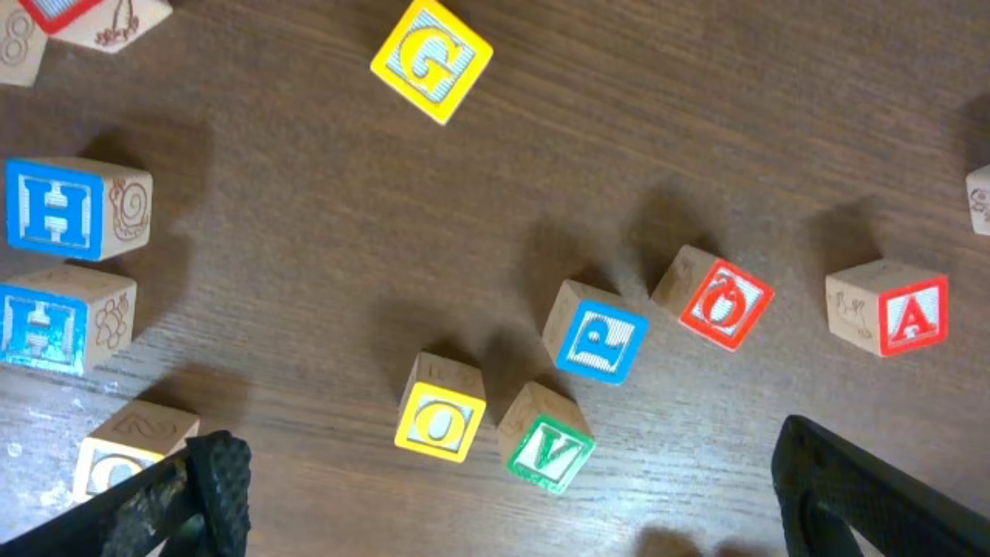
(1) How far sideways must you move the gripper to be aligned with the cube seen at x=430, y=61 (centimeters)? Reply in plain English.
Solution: Estimate: 2.1 centimeters to the left.
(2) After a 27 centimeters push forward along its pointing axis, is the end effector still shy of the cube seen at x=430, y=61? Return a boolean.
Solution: false
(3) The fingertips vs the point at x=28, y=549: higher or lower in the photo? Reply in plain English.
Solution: The fingertips are higher in the photo.
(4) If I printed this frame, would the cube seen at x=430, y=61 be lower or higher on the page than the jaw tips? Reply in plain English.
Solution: In the frame, the cube seen at x=430, y=61 appears higher than the jaw tips.
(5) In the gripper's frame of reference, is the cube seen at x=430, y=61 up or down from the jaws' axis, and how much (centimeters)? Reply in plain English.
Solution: The cube seen at x=430, y=61 is 6.4 centimeters up.
